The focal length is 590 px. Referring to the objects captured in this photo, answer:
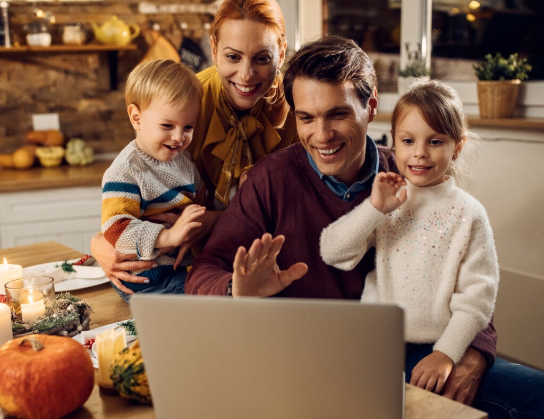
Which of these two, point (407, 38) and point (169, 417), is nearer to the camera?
point (169, 417)

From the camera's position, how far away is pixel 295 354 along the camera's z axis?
2.67 feet

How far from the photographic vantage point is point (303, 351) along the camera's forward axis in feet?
2.65

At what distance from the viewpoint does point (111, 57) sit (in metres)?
3.87

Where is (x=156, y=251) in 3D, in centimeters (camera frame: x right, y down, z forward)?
(-32, 12, 165)

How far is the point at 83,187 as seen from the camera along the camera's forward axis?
3.34 meters

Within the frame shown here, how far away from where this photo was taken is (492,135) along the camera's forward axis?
2738mm

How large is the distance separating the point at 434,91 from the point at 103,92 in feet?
9.90

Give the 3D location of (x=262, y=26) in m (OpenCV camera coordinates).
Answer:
(-0.03, -0.54, 1.75)

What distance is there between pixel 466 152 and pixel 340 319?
92 centimetres

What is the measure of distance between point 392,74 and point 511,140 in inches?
42.1

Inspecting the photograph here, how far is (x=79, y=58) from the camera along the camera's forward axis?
12.7 ft

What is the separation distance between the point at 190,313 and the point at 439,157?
2.67 feet

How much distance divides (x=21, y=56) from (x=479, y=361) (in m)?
3.41

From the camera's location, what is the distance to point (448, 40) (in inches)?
123

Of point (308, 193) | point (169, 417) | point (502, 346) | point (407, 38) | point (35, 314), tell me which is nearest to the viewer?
point (169, 417)

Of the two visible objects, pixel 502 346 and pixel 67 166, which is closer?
pixel 502 346

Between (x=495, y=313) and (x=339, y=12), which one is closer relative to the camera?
(x=495, y=313)

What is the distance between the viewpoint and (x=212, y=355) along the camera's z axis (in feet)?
2.75

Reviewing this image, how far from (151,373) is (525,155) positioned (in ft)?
7.27

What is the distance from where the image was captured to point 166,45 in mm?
3998

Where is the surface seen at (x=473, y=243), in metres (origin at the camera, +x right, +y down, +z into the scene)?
(0.47, 0.08, 1.38)

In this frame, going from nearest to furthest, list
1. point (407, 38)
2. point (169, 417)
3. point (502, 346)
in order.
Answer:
point (169, 417) < point (502, 346) < point (407, 38)
